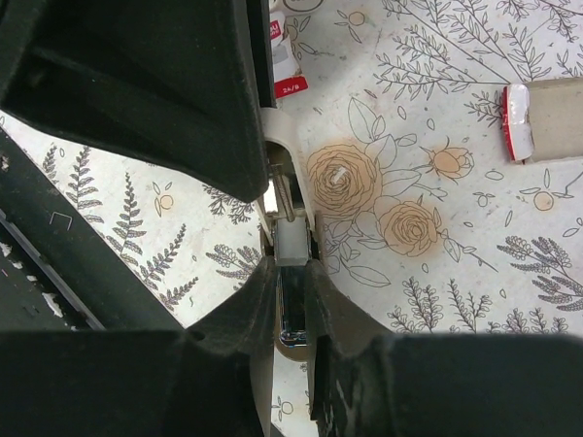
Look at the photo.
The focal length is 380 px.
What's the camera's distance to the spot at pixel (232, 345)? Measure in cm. 6.8 cm.
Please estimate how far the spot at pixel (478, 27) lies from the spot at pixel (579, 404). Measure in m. 0.212 m.
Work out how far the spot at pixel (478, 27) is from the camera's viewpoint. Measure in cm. 19.4 cm.
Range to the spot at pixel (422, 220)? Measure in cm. 18.5 cm.
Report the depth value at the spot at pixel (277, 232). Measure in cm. 15.8 cm.
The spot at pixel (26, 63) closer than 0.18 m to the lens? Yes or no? Yes.
